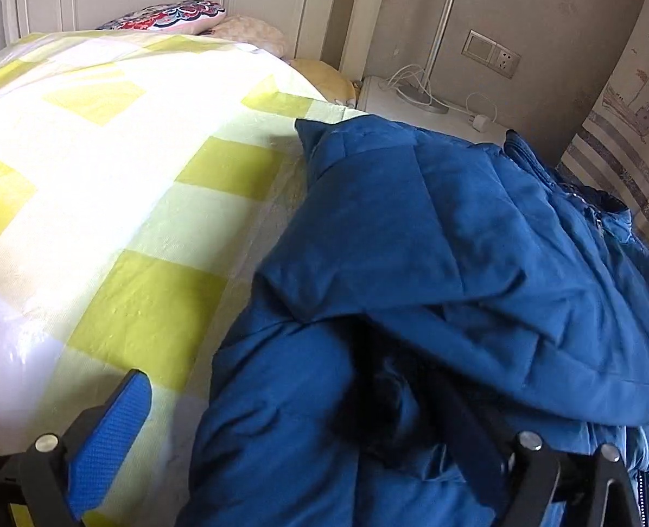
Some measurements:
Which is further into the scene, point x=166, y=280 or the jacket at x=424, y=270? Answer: Point x=166, y=280
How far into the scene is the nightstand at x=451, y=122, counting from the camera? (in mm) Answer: Approximately 733mm
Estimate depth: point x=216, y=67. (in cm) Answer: Approximately 23.0cm
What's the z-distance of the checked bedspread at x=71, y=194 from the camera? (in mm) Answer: Approximately 129mm
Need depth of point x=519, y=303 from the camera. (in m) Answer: Approximately 0.096m
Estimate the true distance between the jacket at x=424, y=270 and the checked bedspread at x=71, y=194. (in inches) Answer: Approximately 6.4in
